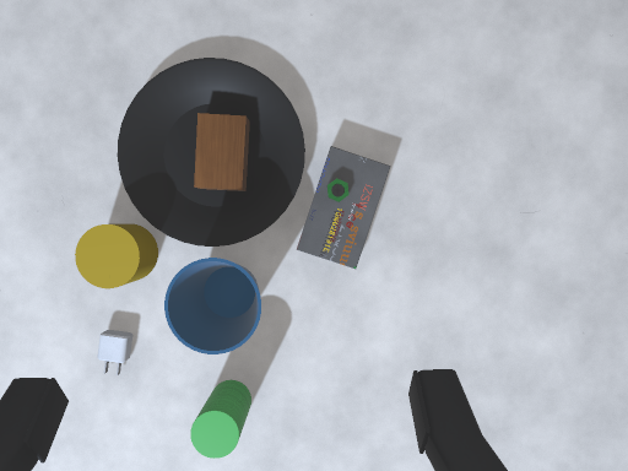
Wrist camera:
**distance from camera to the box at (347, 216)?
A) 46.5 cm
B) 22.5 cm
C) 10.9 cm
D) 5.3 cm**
A)

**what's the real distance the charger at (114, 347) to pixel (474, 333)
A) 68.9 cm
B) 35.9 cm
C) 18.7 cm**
B)

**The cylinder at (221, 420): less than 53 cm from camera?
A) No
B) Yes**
B)

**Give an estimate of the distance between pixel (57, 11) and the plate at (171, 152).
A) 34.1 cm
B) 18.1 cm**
B)

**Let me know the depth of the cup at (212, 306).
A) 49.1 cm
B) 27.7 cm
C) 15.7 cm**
A)

